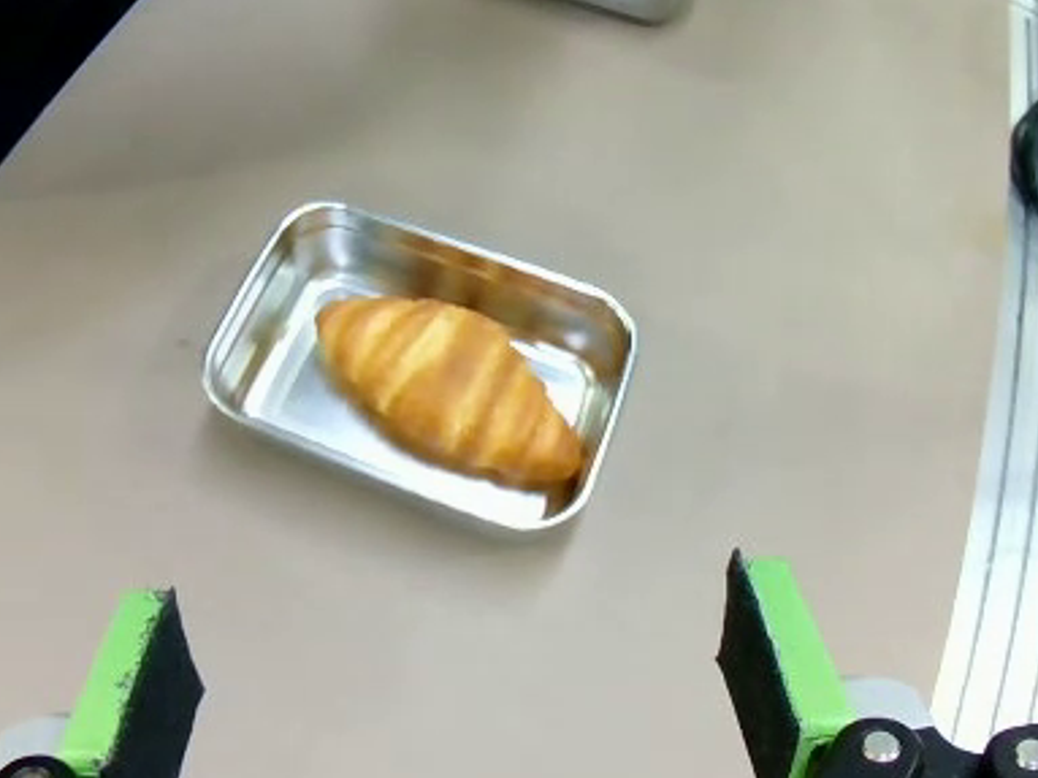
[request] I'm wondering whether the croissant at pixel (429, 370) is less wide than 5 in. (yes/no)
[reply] Yes
